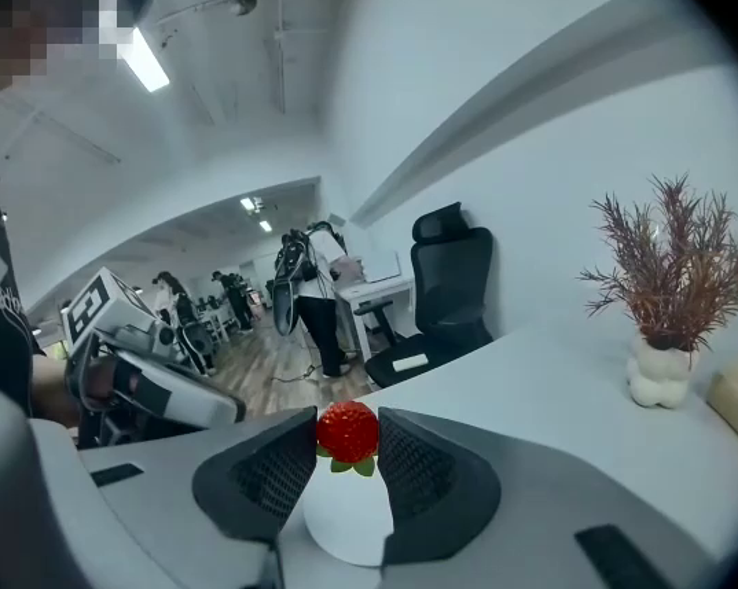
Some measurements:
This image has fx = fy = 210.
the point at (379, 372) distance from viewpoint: 1.0 m.
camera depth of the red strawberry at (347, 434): 0.1 m.
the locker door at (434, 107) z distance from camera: Not in this picture.
